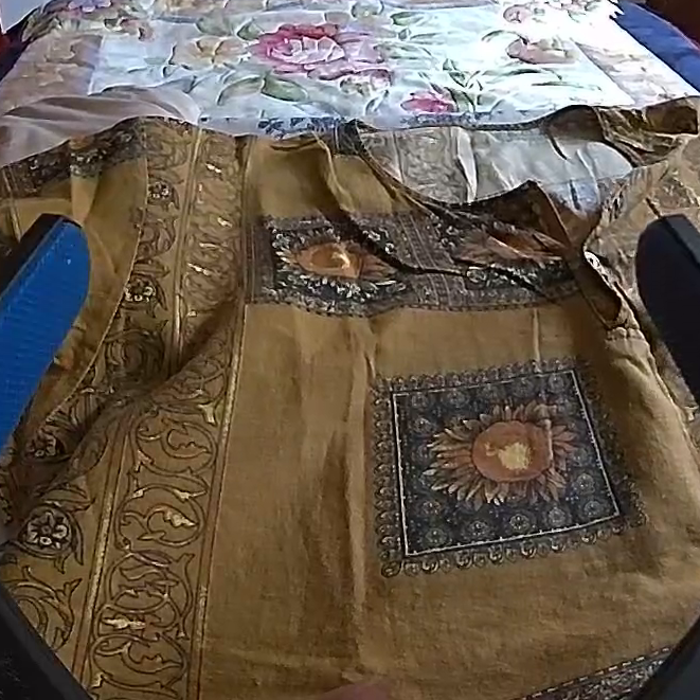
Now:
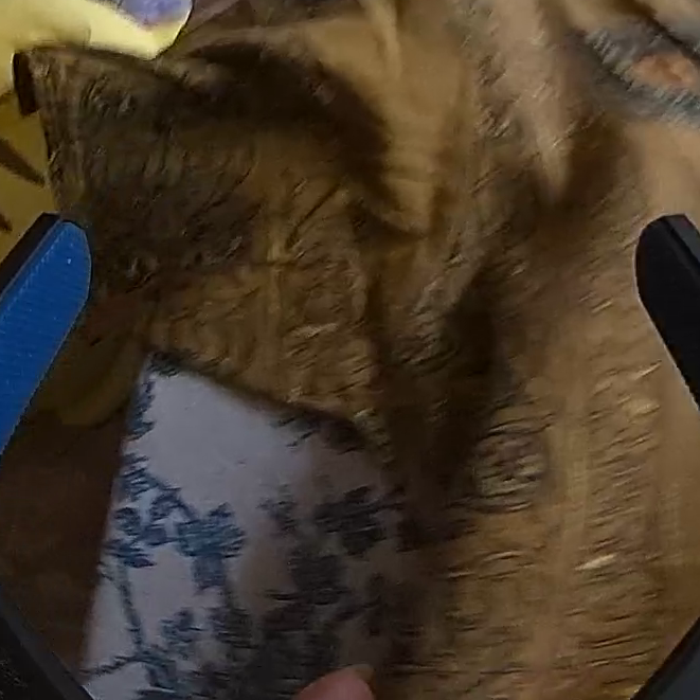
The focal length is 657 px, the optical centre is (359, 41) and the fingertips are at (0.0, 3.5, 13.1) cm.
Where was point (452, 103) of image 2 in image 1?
[109, 273]
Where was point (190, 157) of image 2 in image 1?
out of view
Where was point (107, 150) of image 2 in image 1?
out of view
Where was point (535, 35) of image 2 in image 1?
[223, 219]
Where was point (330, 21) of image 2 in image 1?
[42, 199]
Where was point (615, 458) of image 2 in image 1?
[148, 550]
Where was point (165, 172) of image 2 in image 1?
out of view
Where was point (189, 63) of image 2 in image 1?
out of view
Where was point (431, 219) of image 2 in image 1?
[74, 358]
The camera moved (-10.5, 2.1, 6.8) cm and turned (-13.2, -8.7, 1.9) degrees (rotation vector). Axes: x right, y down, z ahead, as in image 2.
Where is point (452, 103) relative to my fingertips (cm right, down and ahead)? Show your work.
Match in image 1: (109, 273)
Lens distortion: too large to triangulate
Depth by eye ≈ 24.2 cm
Right of the camera = (x − centre x) × depth ÷ focal length = (452 − 359) × 24.2 ÷ 657 = 3.4 cm
Down from the camera = (y − centre y) × depth ÷ focal length = (103 − 41) × 24.2 ÷ 657 = 2.3 cm
Offset = (right, down, depth) − fingertips = (3.4, 2.3, 24.2) − (0.0, 3.5, 13.1) = (3.4, -1.2, 11.1) cm
Would closing now pinch that exact spot? no
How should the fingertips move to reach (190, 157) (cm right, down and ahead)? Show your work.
Match in image 1: out of view, so can't triangulate
Depth by eye ≈ 23.8 cm
Right of the camera ≈ -6.4 cm
Down from the camera ≈ 4.3 cm
Offset = (right, down, depth) − fingertips = (-6.4, 4.3, 23.8) − (0.0, 3.5, 13.1) = (-6.4, 0.8, 10.7) cm
Would closing now pinch that exact spot? no
